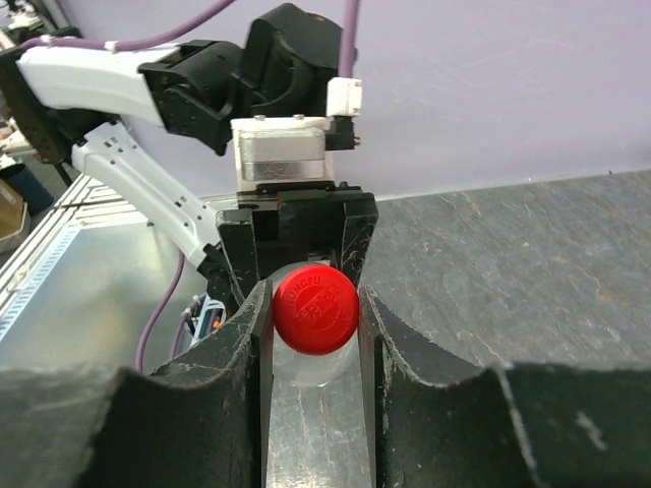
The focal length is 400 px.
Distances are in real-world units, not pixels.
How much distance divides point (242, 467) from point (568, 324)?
0.53 metres

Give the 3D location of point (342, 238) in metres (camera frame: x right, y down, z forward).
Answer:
(0.012, -0.004, 0.256)

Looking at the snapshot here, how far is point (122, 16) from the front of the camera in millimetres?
613

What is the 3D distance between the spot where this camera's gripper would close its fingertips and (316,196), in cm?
10.9

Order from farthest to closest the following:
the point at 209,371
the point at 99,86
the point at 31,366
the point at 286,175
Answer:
the point at 31,366, the point at 99,86, the point at 286,175, the point at 209,371

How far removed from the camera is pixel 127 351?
0.58m

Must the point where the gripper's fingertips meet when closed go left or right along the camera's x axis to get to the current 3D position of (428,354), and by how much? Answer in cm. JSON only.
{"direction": "right", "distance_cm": 2.4}

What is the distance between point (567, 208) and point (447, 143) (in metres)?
0.23

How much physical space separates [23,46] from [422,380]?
1.645 ft

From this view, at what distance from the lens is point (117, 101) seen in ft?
1.16

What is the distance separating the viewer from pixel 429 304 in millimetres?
556

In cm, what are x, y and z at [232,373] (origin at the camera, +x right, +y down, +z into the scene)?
(-1.7, 2.4, 7.4)

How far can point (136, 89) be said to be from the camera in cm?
32.9

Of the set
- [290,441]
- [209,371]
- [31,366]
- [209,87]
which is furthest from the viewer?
[31,366]

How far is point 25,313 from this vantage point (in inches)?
26.77

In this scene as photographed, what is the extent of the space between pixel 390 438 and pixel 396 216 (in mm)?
635

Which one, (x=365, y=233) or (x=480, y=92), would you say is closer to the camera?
(x=365, y=233)

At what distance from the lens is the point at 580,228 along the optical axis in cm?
61.2

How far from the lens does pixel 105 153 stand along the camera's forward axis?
448mm

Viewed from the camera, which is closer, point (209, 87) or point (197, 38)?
point (209, 87)

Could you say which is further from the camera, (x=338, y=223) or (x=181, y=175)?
(x=181, y=175)

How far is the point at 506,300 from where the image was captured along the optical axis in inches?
21.28

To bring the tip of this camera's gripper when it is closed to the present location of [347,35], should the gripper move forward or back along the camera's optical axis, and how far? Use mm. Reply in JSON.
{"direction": "forward", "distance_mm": 52}

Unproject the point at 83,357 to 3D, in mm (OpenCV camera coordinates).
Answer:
(-359, 167, 590)

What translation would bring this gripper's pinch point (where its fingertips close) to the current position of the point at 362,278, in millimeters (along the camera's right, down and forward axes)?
(62, 33, 464)

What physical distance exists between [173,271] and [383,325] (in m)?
0.66

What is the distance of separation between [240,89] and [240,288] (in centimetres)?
14.2
